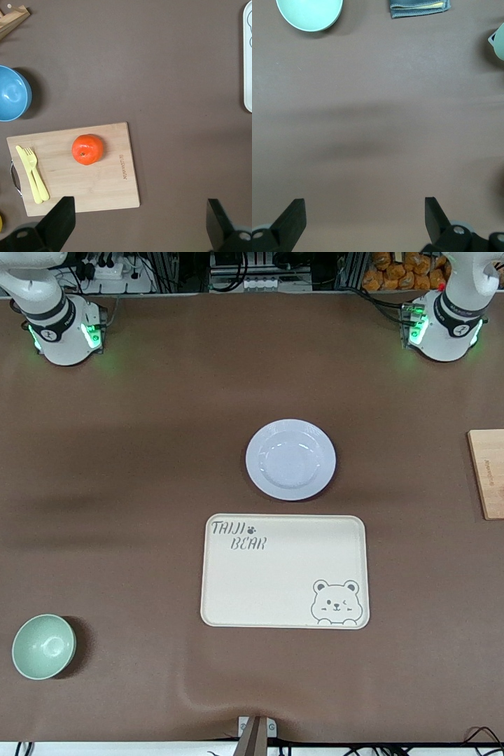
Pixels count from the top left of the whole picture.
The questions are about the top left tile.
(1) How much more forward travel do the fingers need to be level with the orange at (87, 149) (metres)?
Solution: ~0.368 metres
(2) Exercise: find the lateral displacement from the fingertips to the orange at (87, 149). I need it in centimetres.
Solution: 15.2 centimetres to the left
